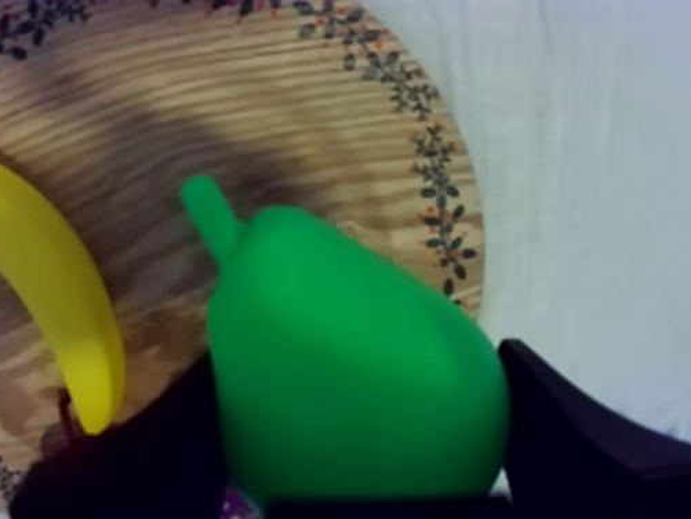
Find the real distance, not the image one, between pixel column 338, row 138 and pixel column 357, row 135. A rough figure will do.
Roughly 1 cm

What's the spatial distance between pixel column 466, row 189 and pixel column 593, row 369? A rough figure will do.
Roughly 18 cm

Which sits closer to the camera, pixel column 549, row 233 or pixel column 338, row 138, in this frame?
Pixel column 338, row 138

